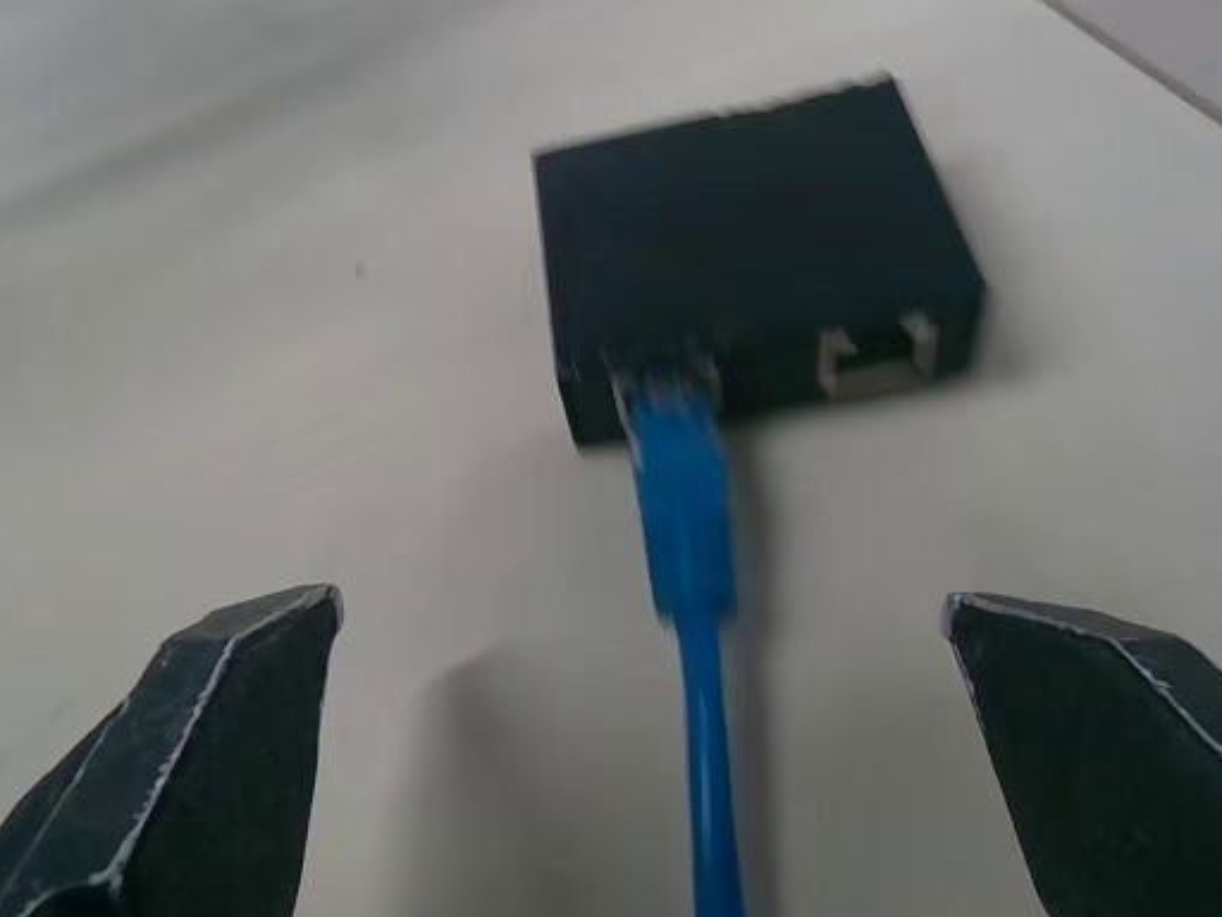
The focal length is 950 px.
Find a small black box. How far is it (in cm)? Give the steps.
Pixel: (793, 302)
Opposite edges: (551, 305), (953, 220)
Span in pixels = sqrt((953 - 551)^2 + (305 - 220)^2) = 411 px
Actual span: about 5.4 cm
Depth = focal length * actual span / span in pixels = 950 * 5.4 / 411 = 12.5 cm
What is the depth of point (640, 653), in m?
0.11
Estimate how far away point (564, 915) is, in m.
0.10
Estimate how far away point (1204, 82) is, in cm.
15.3
